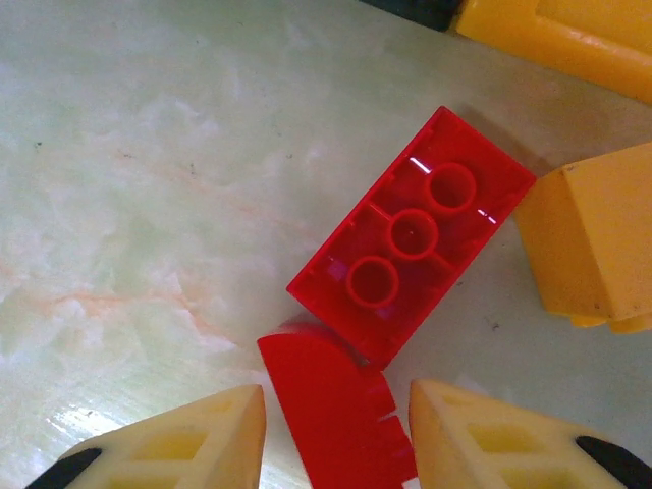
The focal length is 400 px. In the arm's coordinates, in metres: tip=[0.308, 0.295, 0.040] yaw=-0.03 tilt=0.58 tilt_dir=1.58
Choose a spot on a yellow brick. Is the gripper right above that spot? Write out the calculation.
Yellow brick: pixel (596, 239)
Where the gripper would land: (336, 400)
Offset right in the picture ≈ 0.062 m
Offset up in the picture ≈ 0.036 m
Picture right, in the arm's axes = (cos(yaw), sin(yaw)) = (cos(-0.03), sin(-0.03)) = (1.000, -0.030)
Picture up, in the arm's axes = (-sin(yaw), cos(yaw)) = (0.030, 1.000)
Move = offset right · picture right + offset up · picture up = 0.062 · (1.000, -0.030) + 0.036 · (0.030, 1.000) = (0.063, 0.034) m
Target = tip + move = (0.308, 0.295) + (0.063, 0.034) = (0.371, 0.329) m
Distance to move = √(0.063² + 0.034²) = 0.072 m
Lined up (within 0.02 m)? 0.072 ≥ 0.02, so no
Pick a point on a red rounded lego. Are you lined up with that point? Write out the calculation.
Red rounded lego: pixel (331, 408)
Where the gripper would land: (336, 400)
Offset right in the picture ≈ -0.001 m
Offset up in the picture ≈ -0.001 m
Picture right, in the arm's axes = (cos(yaw), sin(yaw)) = (cos(-0.03), sin(-0.03)) = (1.000, -0.030)
Picture up, in the arm's axes = (-sin(yaw), cos(yaw)) = (0.030, 1.000)
Move = offset right · picture right + offset up · picture up = -0.001 · (1.000, -0.030) + (-0.001) · (0.030, 1.000) = (-0.001, -0.001) m
Target = tip + move = (0.308, 0.295) + (-0.001, -0.001) = (0.307, 0.294) m
Distance to move = √((-0.001)² + (-0.001)²) = 0.001 m
Lined up (within 0.02 m)? 0.001 < 0.02, so yes
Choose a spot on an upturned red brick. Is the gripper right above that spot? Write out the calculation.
Upturned red brick: pixel (413, 234)
Where the gripper would land: (336, 400)
Offset right in the picture ≈ 0.021 m
Offset up in the picture ≈ 0.040 m
Picture right, in the arm's axes = (cos(yaw), sin(yaw)) = (cos(-0.03), sin(-0.03)) = (1.000, -0.030)
Picture up, in the arm's axes = (-sin(yaw), cos(yaw)) = (0.030, 1.000)
Move = offset right · picture right + offset up · picture up = 0.021 · (1.000, -0.030) + 0.040 · (0.030, 1.000) = (0.022, 0.039) m
Target = tip + move = (0.308, 0.295) + (0.022, 0.039) = (0.330, 0.334) m
Distance to move = √(0.022² + 0.039²) = 0.045 m
Lined up (within 0.02 m)? 0.045 ≥ 0.02, so no
